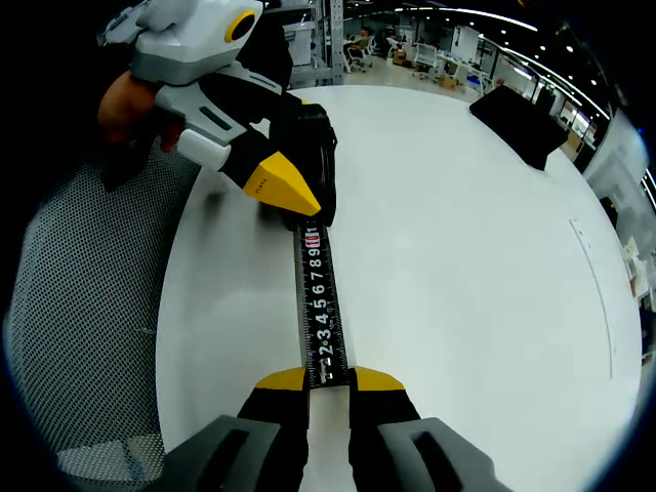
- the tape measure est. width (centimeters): 2.2
